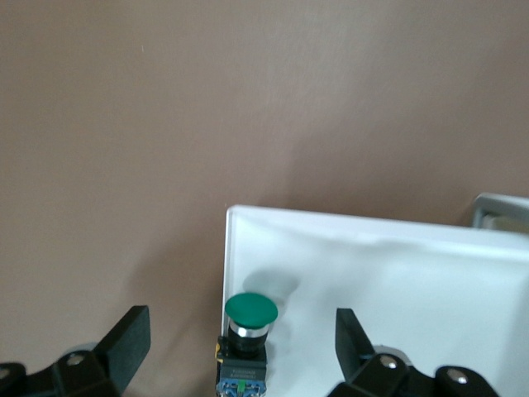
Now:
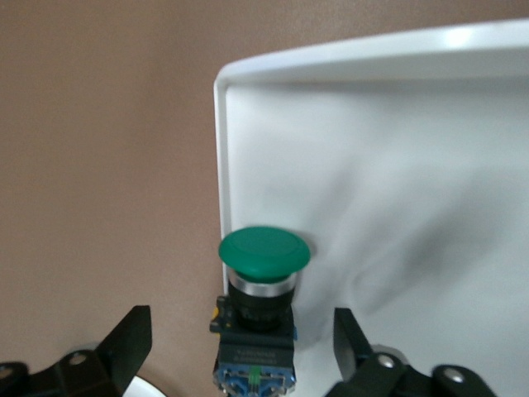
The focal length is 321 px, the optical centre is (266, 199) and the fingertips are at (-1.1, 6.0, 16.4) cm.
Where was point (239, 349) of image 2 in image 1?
[234, 369]
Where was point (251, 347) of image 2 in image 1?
[241, 368]
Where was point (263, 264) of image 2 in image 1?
[251, 316]
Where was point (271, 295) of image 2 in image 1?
[254, 336]
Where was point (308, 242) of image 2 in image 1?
[278, 306]
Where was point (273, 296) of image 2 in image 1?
[255, 337]
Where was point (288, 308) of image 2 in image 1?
[263, 344]
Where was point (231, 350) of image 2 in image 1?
[229, 369]
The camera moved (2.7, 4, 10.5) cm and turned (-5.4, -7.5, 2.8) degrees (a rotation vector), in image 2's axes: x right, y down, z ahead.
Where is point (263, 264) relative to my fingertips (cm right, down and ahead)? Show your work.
Match in image 1: (251, 316)
Lens distortion: small
Without the rotation = (251, 316) rotated by (5.4, 7.5, -2.8) degrees = (298, 283)
Disparity in x = 298 − 263 = 35 px
Pixels from centre = 298 − 266 = 32 px
Depth = (focal length × move right − pixels from centre × move ahead) / disparity = (321 × 2.7 − 32 × 10.5) / 35 = (866.7 − 336) / 35 = 530.7 / 35 = 15.2 cm
Right of the camera = (x − centre x) × depth / focal length = (263 − 266) × 15.2 / 321 = -0.1 cm
Down from the camera = (y − centre y) × depth / focal length = (264 − 199) × 15.2 / 321 = 3.1 cm
From the fingertips = (right, down, depth) − fingertips = (-0.1, 3.1, 15.2) − (-1.1, 6.0, 16.4) = (1.0, -2.9, -1.2) cm
Would the fingertips close on that exact spot? no
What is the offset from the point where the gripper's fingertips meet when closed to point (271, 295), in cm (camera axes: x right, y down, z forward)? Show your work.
Match in image 1: (254, 336)
Lens distortion: small
Without the rotation = (254, 336) rotated by (5.4, 7.5, -2.8) degrees = (302, 301)
Disparity in x = 302 − 271 = 31 px
Pixels from centre = 302 − 266 = 36 px
Depth = (focal length × move right − pixels from centre × move ahead) / disparity = (321 × 2.7 − 36 × 10.5) / 31 = (866.7 − 378) / 31 = 488.7 / 31 = 15.8 cm
Right of the camera = (x − centre x) × depth / focal length = (271 − 266) × 15.8 / 321 = 0.2 cm
Down from the camera = (y − centre y) × depth / focal length = (295 − 199) × 15.8 / 321 = 4.7 cm
From the fingertips = (right, down, depth) − fingertips = (0.2, 4.7, 15.8) − (-1.1, 6.0, 16.4) = (1.3, -1.3, -0.6) cm
Would the fingertips close on that exact spot? maybe
